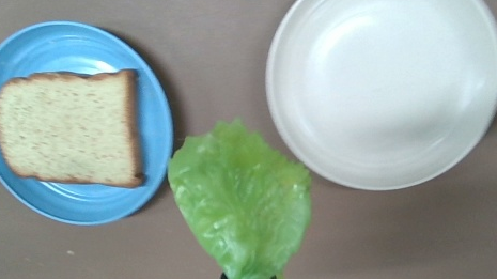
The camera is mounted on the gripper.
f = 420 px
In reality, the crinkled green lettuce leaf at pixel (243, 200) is 0.047m wide.
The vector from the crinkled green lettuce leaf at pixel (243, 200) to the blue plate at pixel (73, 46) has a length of 0.317m.
